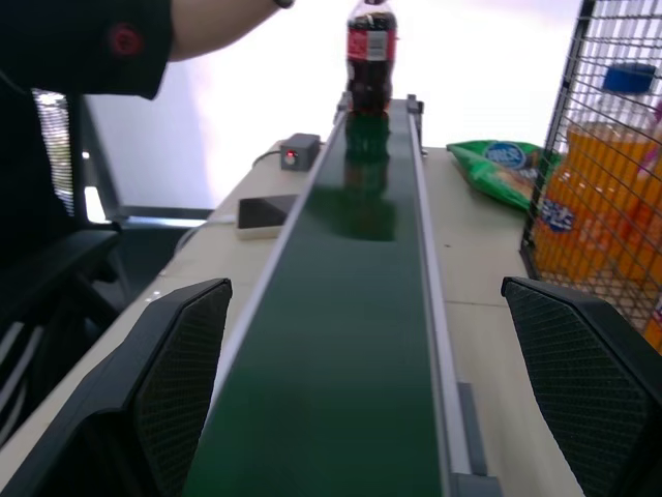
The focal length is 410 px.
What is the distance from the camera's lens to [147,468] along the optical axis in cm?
6.0

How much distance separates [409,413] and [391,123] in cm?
40.2

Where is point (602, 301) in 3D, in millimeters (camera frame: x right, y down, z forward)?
(51, 10, 75)

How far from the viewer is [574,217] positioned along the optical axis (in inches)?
11.70

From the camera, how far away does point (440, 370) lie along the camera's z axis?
16.6cm

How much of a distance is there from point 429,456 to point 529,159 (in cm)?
50.2

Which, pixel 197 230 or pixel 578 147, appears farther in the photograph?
pixel 197 230

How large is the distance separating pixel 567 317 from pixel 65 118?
0.847 metres

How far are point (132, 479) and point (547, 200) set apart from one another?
0.332 meters

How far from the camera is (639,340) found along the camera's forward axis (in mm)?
67

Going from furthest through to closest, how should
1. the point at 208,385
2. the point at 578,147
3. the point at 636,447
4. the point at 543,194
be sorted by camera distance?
the point at 543,194, the point at 578,147, the point at 208,385, the point at 636,447

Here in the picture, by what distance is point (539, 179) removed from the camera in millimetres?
332

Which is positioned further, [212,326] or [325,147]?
[325,147]

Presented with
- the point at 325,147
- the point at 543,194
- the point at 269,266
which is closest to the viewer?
the point at 269,266

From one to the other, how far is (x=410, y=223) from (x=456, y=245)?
146 millimetres

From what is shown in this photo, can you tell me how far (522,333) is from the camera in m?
0.094

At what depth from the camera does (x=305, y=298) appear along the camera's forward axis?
0.679ft

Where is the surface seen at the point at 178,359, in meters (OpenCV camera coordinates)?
(-0.026, 0.019, 0.070)

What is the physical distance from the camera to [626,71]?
266 millimetres

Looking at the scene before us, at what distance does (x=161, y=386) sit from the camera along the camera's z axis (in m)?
0.064

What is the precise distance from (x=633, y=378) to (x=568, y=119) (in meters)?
0.292

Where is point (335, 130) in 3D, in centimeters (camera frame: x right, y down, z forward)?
(0.6, -13.5, 46.0)

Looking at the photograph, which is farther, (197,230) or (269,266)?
(197,230)
